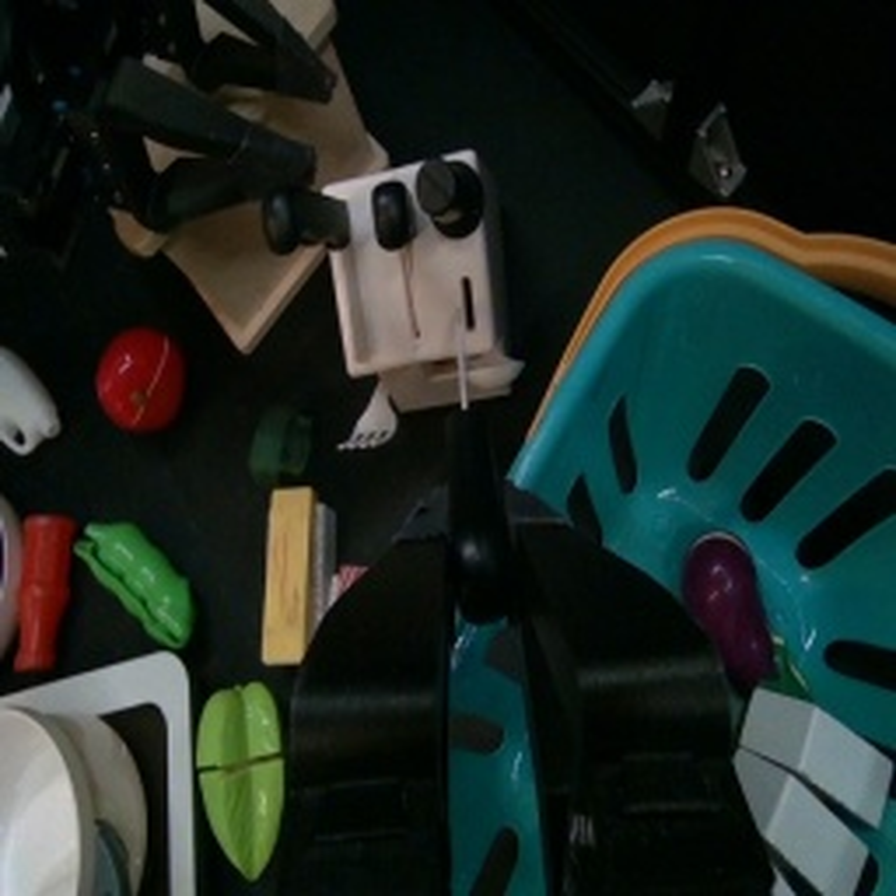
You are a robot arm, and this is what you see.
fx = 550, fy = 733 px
**Point to a teal basket. If something is missing from the image, reply 'absent'.**
(736, 456)

**Find the red tomato. Give the pixel, then the depth in mm. If something is missing from the image, reply 'absent'.**
(141, 379), 347 mm

**At which pixel can you see a green pod, and how far away, in mm? If something is missing from the image, reply 'absent'.**
(124, 579), 337 mm

**Point to any holder, then give the depth in mm. If something is missing from the image, reply 'absent'.**
(414, 299), 239 mm

